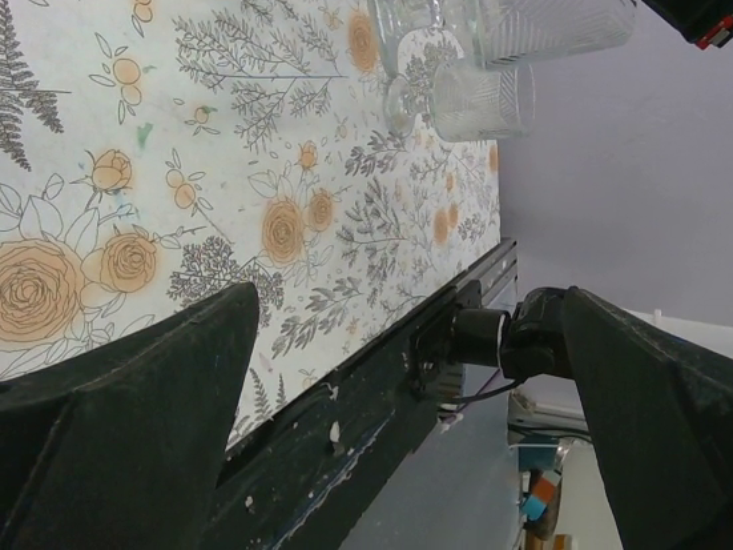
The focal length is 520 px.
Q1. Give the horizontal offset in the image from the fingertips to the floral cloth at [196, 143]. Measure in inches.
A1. left 4.3

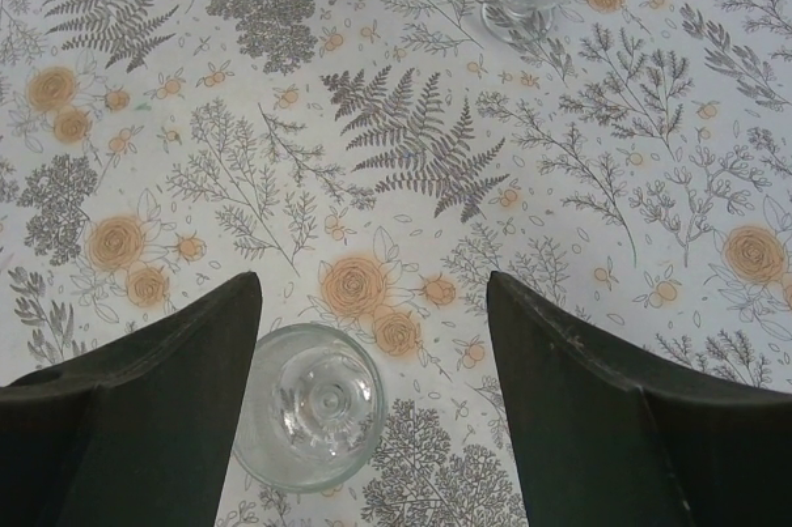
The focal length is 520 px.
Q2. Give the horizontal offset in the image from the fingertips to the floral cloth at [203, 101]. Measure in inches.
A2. left 5.2

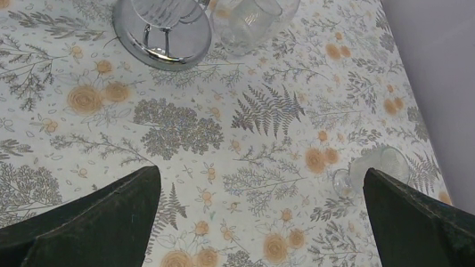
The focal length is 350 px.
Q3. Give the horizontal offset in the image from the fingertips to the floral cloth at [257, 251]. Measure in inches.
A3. left 0.4

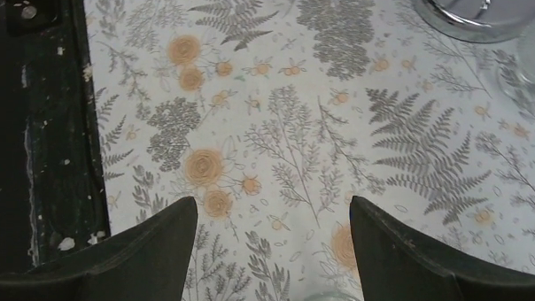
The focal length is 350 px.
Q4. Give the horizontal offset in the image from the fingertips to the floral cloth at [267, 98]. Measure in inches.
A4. left 0.4

